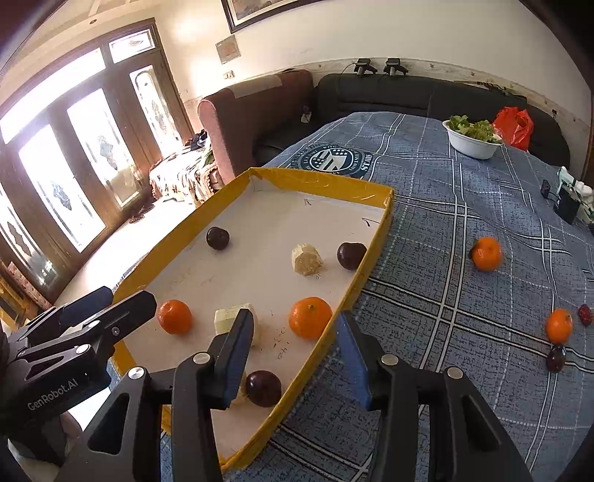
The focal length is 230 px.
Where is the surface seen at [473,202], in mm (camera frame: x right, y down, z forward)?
(267, -79, 253)

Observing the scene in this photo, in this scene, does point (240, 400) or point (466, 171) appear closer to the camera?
point (240, 400)

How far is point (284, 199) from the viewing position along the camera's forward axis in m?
0.33

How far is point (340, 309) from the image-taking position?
154 mm

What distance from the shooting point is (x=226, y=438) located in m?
0.13

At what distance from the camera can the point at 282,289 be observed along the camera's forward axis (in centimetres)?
22.4

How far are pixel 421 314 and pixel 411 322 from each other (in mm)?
12

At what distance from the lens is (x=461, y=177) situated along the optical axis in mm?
287

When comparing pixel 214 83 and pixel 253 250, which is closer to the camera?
pixel 253 250

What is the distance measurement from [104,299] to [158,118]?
3291 mm

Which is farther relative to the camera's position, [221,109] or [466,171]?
[221,109]

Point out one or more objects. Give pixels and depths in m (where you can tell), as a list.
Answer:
- small red fruit (585, 314)
- red bag (514, 125)
- plum (555, 357)
- yellow-rimmed white tray (375, 245): 0.201 m

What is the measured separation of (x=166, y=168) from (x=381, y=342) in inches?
94.72

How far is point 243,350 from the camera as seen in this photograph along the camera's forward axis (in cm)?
9.3

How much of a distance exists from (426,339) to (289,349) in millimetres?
118

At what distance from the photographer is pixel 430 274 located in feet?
0.66

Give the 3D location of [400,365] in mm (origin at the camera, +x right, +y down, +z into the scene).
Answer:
(38, 39, 68)

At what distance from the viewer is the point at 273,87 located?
1.22 meters
